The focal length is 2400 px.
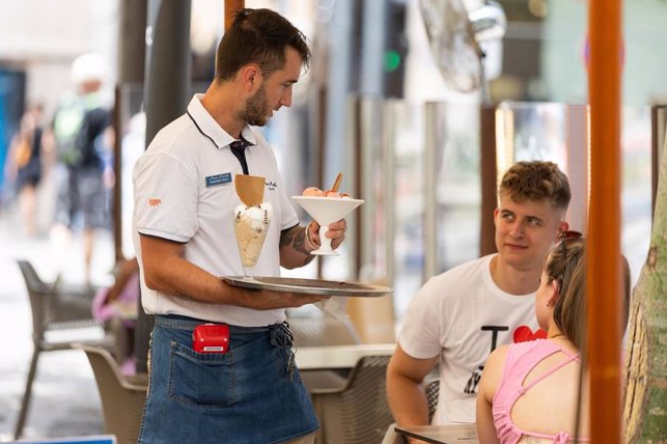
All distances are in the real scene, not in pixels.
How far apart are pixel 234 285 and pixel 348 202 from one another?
18.6 inches

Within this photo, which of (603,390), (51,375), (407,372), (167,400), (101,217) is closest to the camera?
(603,390)

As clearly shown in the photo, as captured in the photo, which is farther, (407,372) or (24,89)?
(24,89)

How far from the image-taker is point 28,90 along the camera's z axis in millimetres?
40113

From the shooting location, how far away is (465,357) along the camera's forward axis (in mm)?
7230

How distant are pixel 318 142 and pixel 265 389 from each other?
10.7m

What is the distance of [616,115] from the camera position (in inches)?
150

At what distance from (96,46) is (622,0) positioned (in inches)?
1450

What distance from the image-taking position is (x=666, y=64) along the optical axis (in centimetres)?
3397

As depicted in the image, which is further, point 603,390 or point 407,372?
point 407,372

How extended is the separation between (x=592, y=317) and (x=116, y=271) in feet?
29.8

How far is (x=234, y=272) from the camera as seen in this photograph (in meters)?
6.06

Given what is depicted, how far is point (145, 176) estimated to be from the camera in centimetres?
594

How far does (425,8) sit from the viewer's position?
10494 millimetres

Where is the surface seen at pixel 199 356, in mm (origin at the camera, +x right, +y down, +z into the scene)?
(-333, 334, 5975)

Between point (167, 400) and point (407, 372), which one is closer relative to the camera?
point (167, 400)

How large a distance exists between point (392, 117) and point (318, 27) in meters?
18.8

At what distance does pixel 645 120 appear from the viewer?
1036 centimetres

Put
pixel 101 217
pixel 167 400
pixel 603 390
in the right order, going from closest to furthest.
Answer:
pixel 603 390
pixel 167 400
pixel 101 217

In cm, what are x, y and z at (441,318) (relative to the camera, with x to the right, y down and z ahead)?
(33, 29, 724)

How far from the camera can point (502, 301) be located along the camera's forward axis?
7.23 metres

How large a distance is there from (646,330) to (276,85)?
1.19m

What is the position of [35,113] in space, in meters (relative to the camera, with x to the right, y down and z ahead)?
(-3.83, -1.40, 30.93)
